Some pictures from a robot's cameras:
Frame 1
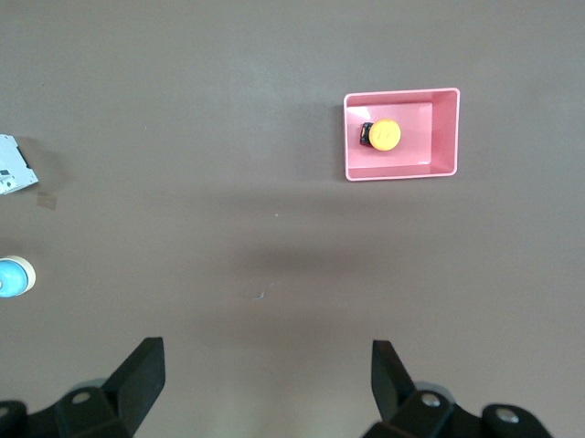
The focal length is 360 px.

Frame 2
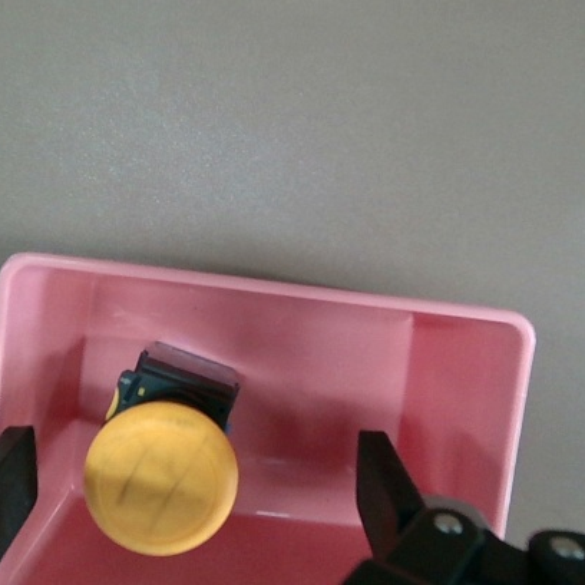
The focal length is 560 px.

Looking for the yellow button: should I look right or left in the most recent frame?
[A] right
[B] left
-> B
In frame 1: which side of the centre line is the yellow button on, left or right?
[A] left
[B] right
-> B
